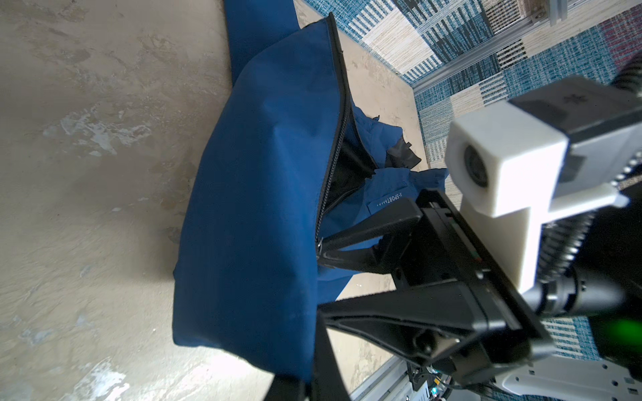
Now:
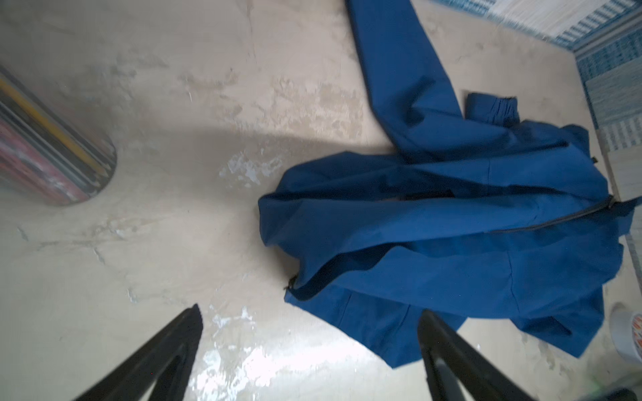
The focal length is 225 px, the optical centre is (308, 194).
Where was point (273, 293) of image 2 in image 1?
[131, 287]
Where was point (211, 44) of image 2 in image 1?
out of view
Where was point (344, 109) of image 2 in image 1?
hidden
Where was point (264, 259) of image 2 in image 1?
[119, 246]
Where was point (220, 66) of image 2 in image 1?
out of view
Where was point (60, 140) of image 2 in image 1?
out of view
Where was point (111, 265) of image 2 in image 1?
out of view
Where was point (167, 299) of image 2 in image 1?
out of view
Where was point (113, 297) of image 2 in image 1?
out of view
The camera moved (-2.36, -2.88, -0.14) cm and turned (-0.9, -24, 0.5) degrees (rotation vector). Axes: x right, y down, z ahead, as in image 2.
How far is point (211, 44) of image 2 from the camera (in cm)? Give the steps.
Match in image 1: out of view, so can't triangulate
Depth ≈ 29.8 cm
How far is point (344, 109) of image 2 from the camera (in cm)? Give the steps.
Match in image 1: hidden, so can't triangulate
Depth ≈ 34.3 cm
